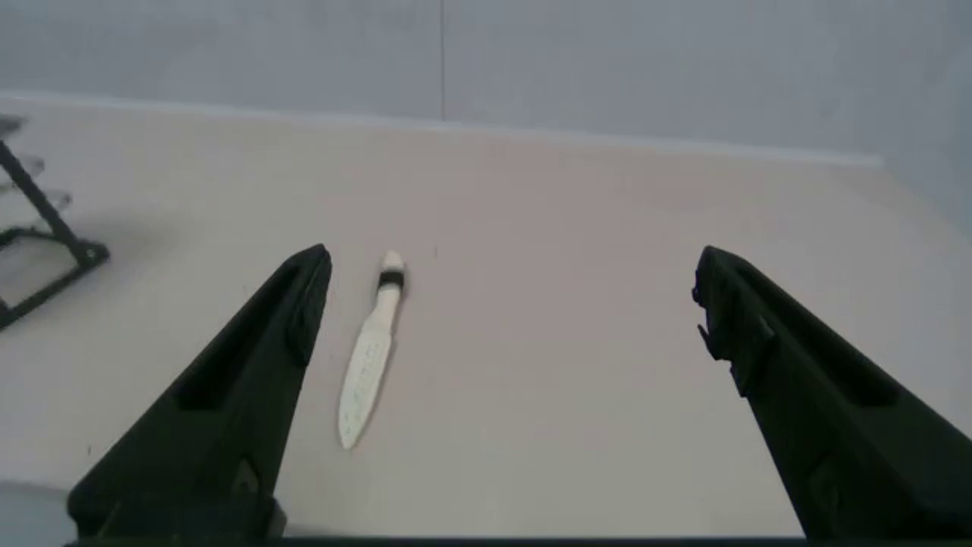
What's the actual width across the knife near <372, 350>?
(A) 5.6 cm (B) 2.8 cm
B
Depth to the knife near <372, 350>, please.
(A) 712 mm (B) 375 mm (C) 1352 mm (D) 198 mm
B
